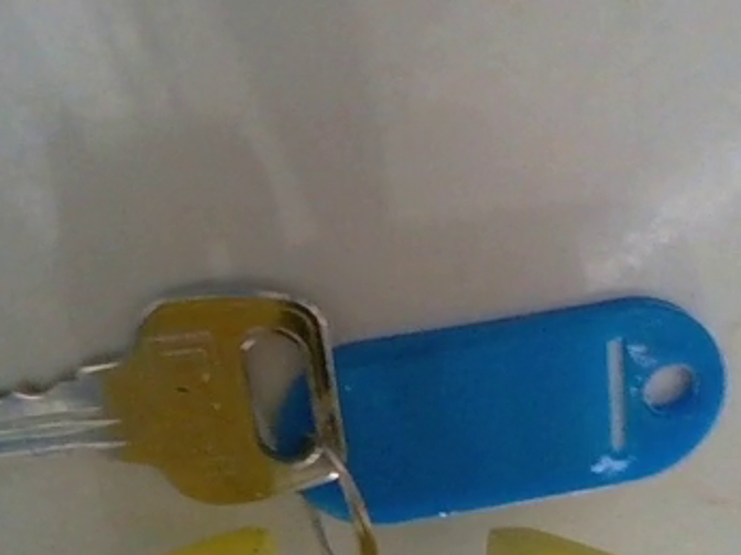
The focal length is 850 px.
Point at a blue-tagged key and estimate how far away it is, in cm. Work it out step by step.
Position in the image: (594, 395)
Edges: (345, 437), (724, 376)
Apparent span = √((724 - 345)² + (437 - 376)²) = 384 px
Physical span ≈ 4.2 cm
Depth = focal length × physical span / apparent span = 850 × 4.2 / 384 = 9.3 cm
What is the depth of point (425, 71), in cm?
7.7
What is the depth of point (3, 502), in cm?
9.2
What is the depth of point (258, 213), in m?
0.08
